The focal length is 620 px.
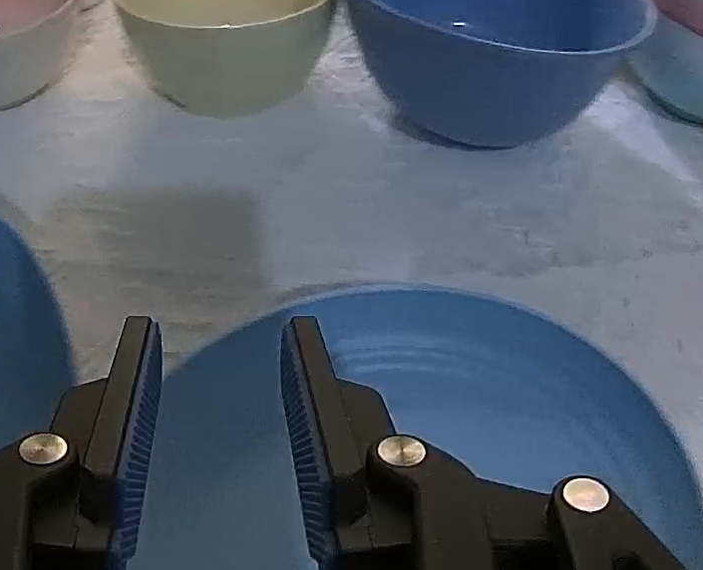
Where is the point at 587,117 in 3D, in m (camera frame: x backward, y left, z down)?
(-0.328, -0.140, -0.089)

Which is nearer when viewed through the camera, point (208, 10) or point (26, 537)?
point (26, 537)

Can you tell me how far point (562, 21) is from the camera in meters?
0.314

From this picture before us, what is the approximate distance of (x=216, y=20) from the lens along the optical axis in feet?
1.094

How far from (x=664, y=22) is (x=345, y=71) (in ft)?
0.620

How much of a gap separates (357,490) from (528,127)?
8.84 inches

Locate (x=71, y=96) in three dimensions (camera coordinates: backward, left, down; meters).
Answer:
(-0.304, 0.155, -0.103)

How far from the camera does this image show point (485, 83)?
0.237 metres

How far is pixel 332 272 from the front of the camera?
0.250 m

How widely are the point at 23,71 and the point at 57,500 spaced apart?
10.73 inches

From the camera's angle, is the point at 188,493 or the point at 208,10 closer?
the point at 188,493

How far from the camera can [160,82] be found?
288mm

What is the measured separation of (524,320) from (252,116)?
178 mm

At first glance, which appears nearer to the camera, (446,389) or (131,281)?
(446,389)

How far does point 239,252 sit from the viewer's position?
0.828 ft

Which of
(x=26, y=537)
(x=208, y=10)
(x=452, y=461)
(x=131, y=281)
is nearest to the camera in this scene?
(x=26, y=537)

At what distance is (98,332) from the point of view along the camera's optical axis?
0.724ft

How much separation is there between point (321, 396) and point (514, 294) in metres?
0.169

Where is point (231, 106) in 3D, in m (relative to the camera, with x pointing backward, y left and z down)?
(-0.293, 0.059, -0.089)

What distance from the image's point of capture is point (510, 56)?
0.217 m

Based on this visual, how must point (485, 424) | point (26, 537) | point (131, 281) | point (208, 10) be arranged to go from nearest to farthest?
point (26, 537), point (485, 424), point (131, 281), point (208, 10)

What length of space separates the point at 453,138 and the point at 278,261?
10.7 cm

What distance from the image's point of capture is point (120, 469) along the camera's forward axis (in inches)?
3.03
